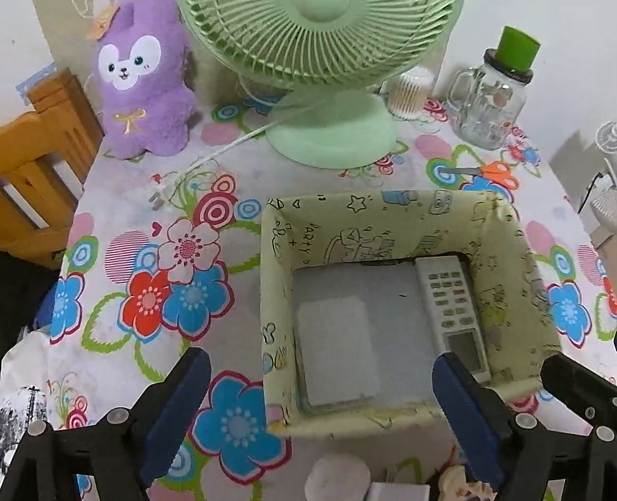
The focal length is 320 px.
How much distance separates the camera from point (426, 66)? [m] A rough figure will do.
It's about 0.42 m away.
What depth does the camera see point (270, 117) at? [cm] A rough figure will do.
The depth is 40 cm.
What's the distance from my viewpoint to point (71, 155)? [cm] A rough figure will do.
Around 39 cm.
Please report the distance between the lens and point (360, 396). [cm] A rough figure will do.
Close to 20 cm.
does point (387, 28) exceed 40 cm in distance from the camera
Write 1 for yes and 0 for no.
0
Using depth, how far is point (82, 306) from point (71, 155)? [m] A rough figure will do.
Looks like 0.28 m.
